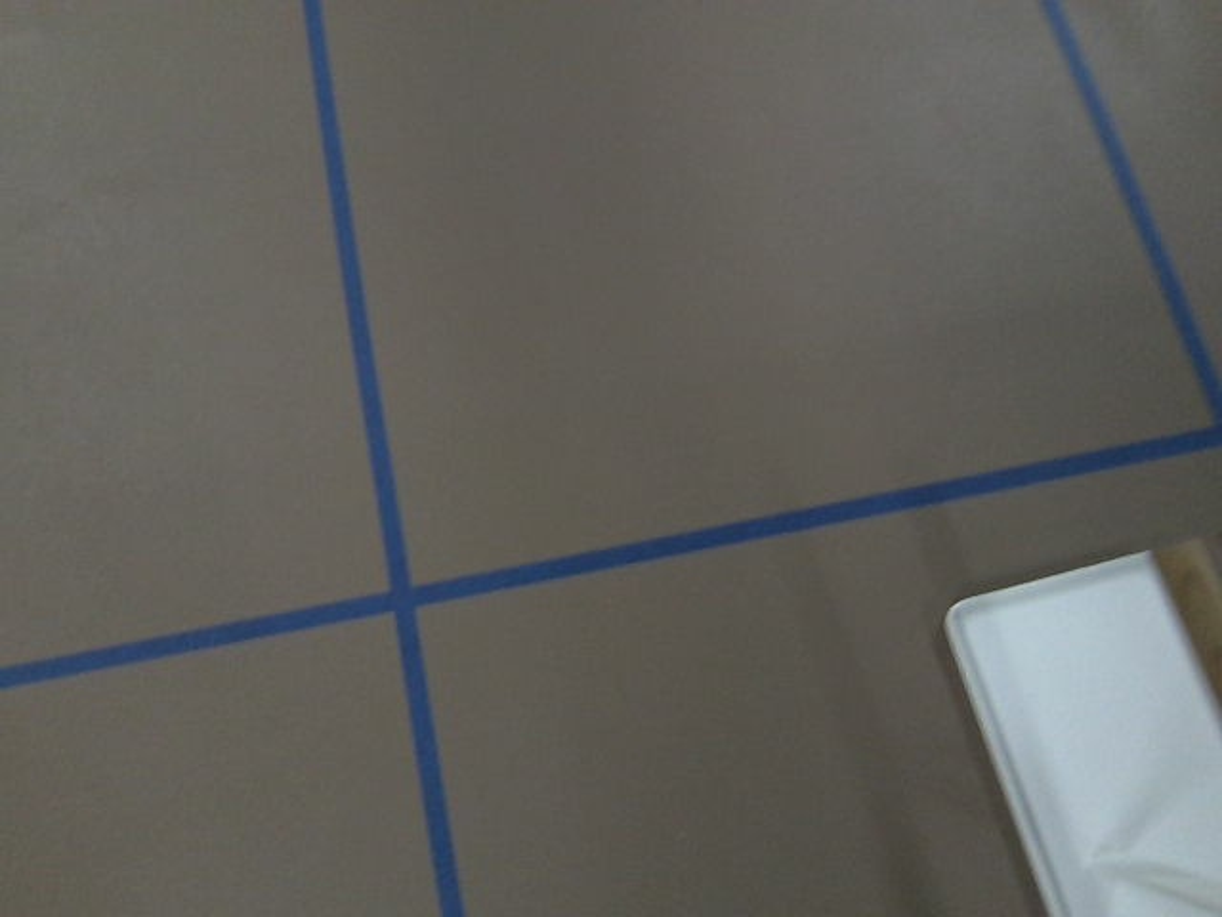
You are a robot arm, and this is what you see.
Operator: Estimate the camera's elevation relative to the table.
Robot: 413 millimeters
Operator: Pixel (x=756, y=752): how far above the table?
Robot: 0 millimeters
